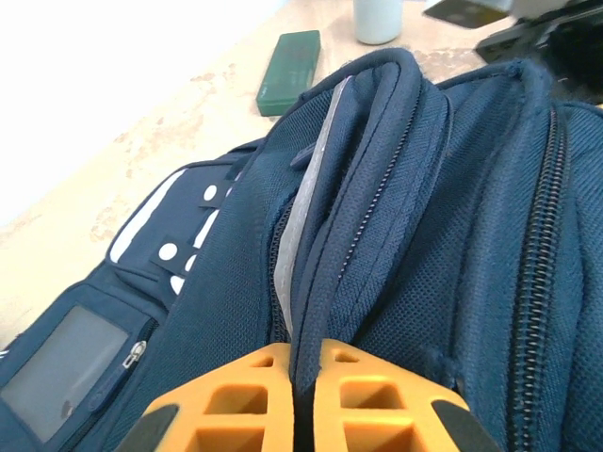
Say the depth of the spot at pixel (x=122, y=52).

Around 0.546 m.

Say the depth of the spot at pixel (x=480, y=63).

Around 0.508 m.

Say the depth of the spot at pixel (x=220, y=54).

Around 0.678 m.

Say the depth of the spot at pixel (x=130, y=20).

Around 0.537 m.

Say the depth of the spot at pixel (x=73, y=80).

Around 0.508 m.

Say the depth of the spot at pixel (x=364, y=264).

Around 0.091 m.

